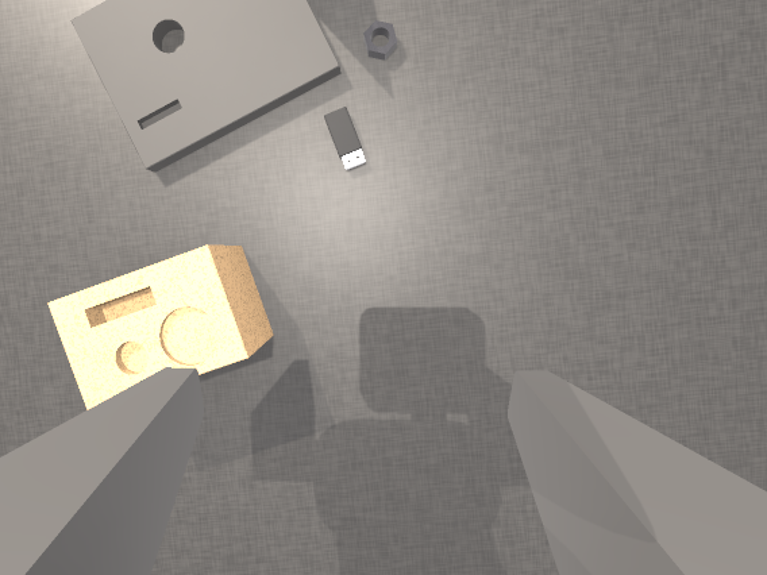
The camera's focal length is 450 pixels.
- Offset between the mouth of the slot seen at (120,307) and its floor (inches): 0.6
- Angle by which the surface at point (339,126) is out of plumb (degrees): 90
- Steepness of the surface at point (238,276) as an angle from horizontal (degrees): 90
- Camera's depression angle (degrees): 85
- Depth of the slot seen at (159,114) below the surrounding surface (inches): 0.2
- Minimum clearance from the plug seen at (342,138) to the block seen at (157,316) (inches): 3.5
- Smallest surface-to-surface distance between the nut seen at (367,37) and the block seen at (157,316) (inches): 6.0
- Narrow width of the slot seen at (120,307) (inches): 0.4
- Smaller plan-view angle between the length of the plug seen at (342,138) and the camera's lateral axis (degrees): 69
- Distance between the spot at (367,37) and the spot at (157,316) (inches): 8.5
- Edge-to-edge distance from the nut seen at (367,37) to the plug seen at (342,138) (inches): 1.5
